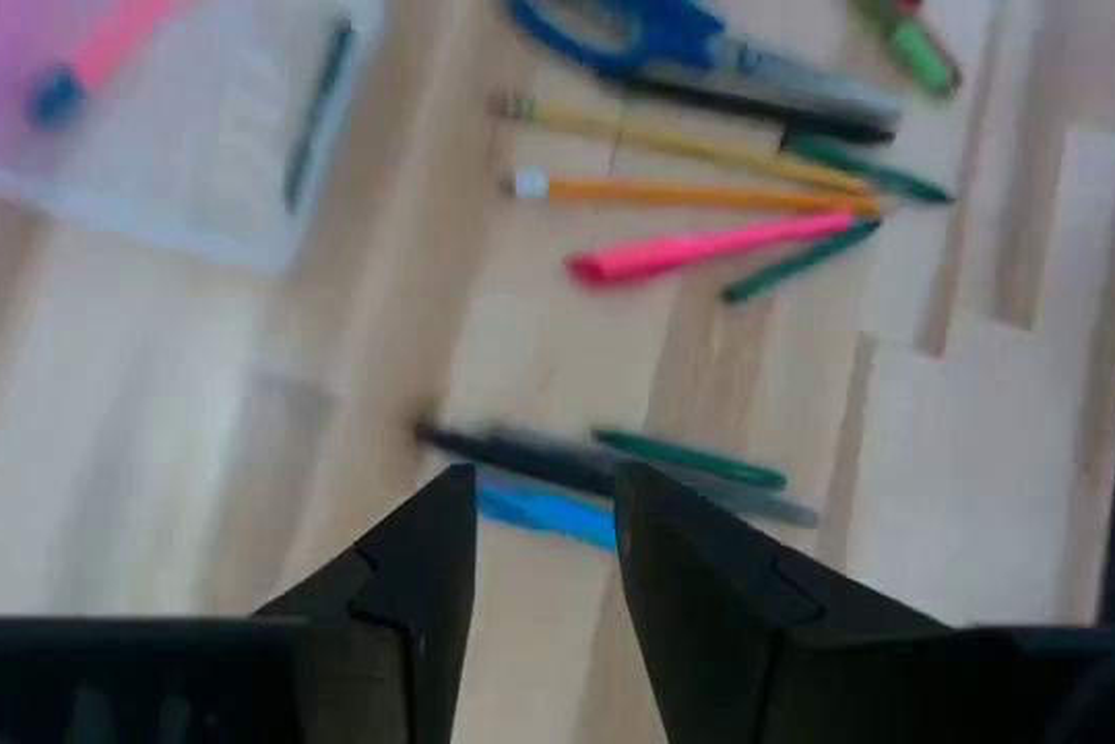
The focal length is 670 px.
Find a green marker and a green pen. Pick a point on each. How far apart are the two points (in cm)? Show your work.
Green marker: pixel (742, 290), depth ≈ 30.1 cm
Green pen: pixel (746, 476), depth ≈ 29.4 cm
Difference in the image plane ≈ 8.3 cm
Depth difference = 30.1 - 29.4 = 0.7 cm
Straight-line distance = sqrt(difference in the image plane^2 + depth difference^2) = sqrt(8.3^2 + 0.7^2) = 8.3 cm
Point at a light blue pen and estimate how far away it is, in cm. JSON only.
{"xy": [535, 509], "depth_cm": 27.7}
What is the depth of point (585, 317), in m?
0.296
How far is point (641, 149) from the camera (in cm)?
30.5
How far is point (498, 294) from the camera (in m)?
0.292
